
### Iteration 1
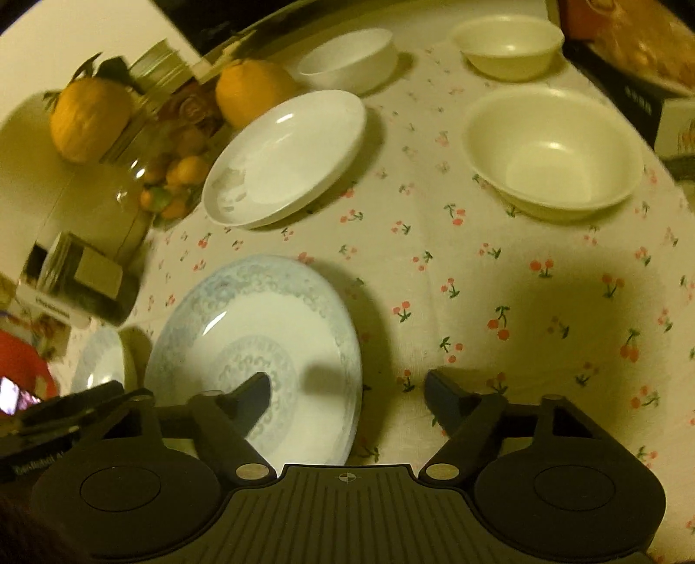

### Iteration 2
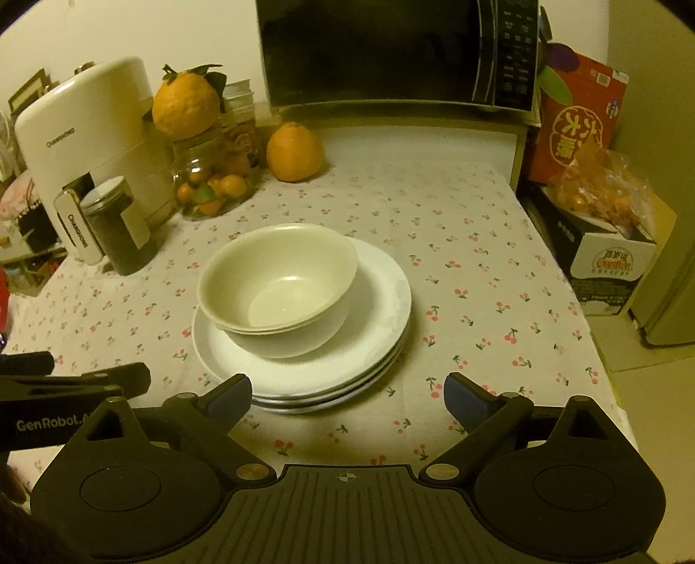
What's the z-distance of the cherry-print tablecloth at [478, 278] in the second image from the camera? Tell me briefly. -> 0.309 m.
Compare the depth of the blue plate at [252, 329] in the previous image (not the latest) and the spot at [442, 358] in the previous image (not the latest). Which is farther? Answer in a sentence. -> The blue plate at [252, 329] in the previous image (not the latest) lies farther out.
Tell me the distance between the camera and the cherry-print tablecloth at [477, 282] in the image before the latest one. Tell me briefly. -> I'd say 0.166 m.
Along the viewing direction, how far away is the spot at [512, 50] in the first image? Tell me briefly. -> About 0.228 m from the camera.
